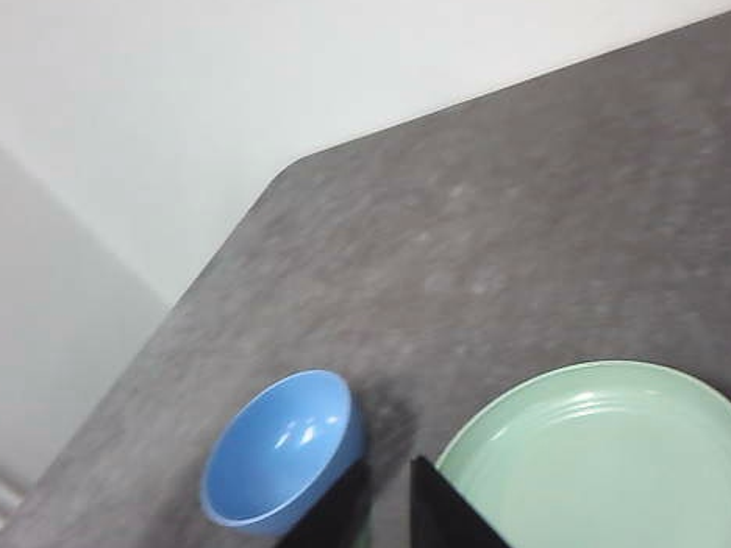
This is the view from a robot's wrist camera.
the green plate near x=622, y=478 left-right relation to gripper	right
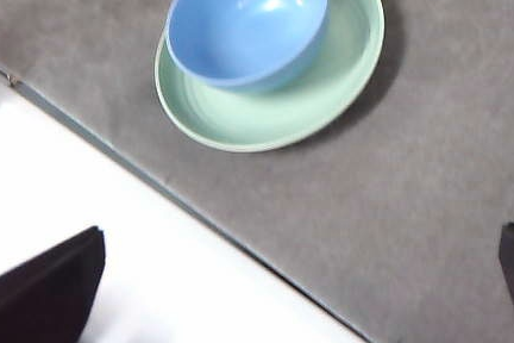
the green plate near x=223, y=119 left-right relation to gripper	left
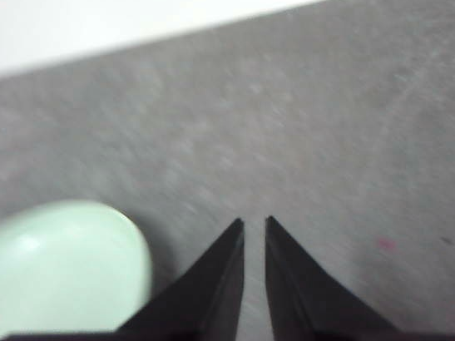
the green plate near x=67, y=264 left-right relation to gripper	left
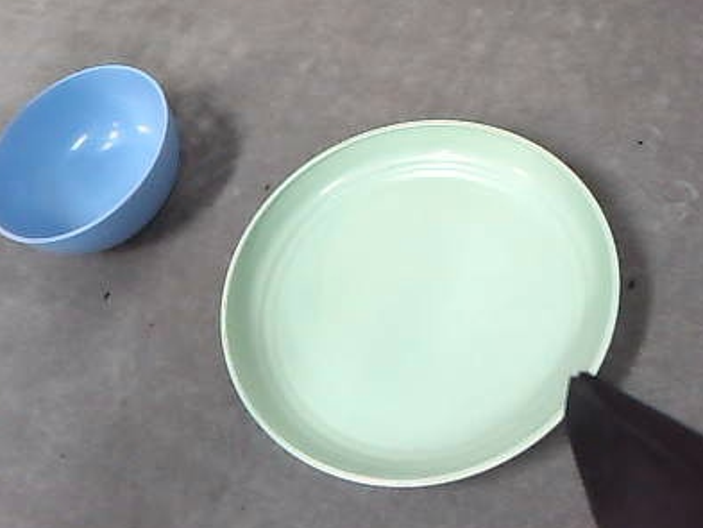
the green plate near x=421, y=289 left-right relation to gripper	right
